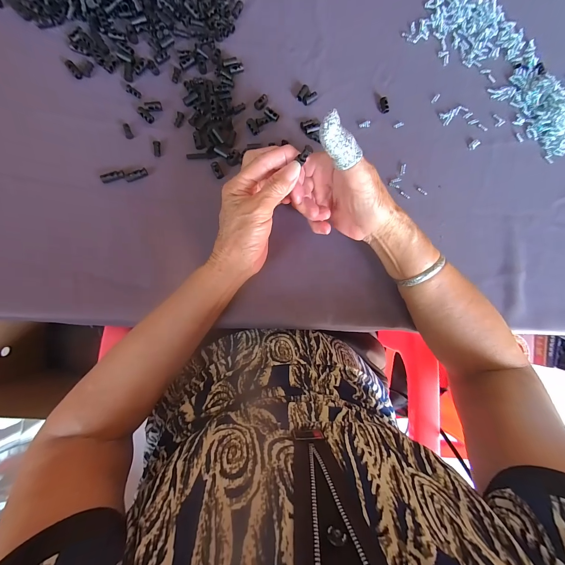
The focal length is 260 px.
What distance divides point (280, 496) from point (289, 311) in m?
0.183

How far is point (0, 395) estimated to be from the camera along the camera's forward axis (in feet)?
1.941

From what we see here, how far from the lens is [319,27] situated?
13.70 inches

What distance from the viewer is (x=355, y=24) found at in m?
0.355

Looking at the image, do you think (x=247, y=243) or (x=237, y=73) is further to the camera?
(x=237, y=73)

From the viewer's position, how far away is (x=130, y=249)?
300 millimetres

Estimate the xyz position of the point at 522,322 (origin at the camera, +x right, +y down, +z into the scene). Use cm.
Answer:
(32.8, 5.5, 35.6)

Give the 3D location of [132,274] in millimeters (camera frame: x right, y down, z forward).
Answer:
(-172, -9, 299)

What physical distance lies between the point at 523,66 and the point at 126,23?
53.9 cm

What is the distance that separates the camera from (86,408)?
23.1 cm

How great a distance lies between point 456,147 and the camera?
0.356 meters

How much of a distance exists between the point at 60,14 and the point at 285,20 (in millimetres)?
267

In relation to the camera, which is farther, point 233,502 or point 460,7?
point 460,7

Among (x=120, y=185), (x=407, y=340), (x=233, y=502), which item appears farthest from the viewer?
(x=407, y=340)

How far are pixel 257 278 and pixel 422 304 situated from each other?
7.45 inches

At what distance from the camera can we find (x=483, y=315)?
0.896 feet

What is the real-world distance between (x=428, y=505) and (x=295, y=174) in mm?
277

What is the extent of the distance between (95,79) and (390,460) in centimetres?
49.9

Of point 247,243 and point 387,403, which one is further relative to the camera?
point 387,403

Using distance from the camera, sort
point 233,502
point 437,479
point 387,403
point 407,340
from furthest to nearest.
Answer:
point 407,340 → point 387,403 → point 437,479 → point 233,502

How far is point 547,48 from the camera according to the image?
0.406 meters

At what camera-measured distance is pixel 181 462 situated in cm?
20.3

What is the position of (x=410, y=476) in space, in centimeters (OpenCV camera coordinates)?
(9.8, 14.9, 20.0)
